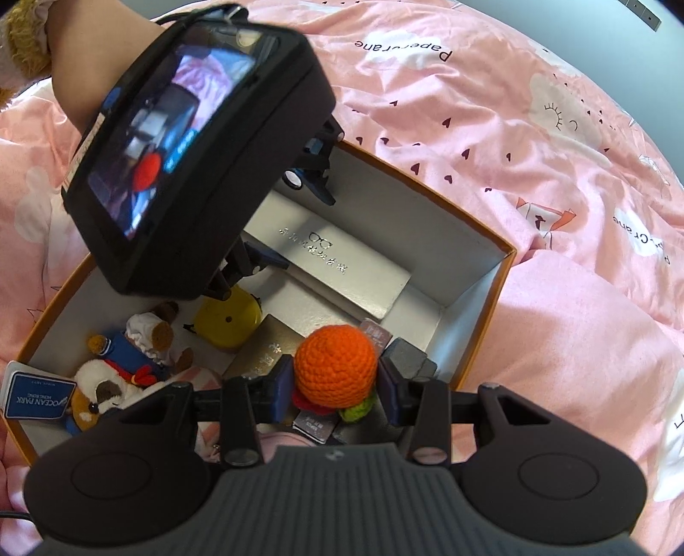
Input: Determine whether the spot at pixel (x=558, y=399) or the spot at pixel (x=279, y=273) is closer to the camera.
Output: The spot at pixel (x=558, y=399).
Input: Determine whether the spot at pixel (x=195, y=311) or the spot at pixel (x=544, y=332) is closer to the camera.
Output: The spot at pixel (x=544, y=332).
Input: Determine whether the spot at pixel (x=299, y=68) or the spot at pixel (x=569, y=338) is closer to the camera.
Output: The spot at pixel (x=299, y=68).
